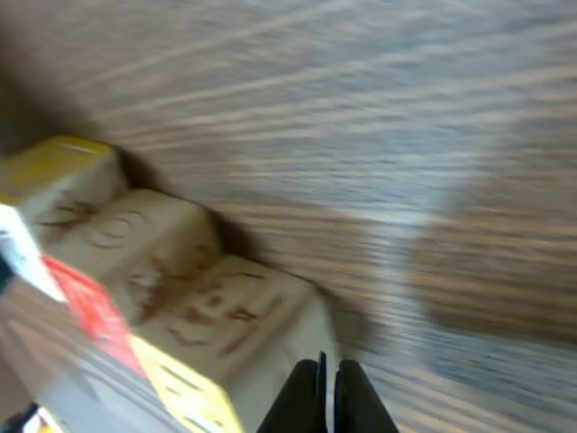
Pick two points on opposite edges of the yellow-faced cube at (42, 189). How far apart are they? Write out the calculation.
Actual size ~ 3.6 cm
Edge pixels: (4, 256), (73, 138)
Size in pixels = sqrt((73 - 4)**2 + (256 - 138)**2) = 137 px
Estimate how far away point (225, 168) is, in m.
0.11
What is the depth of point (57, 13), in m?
0.12
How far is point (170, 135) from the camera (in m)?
0.12
